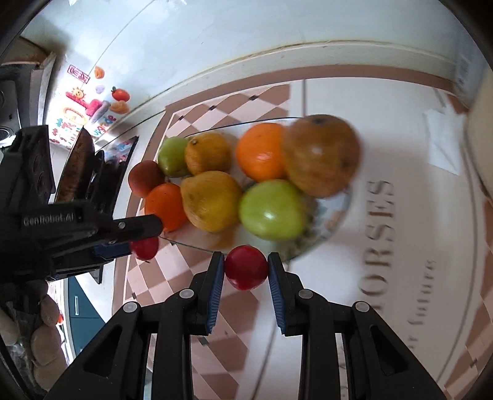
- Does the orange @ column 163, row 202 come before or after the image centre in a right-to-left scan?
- after
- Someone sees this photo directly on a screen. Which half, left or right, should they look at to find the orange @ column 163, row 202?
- left
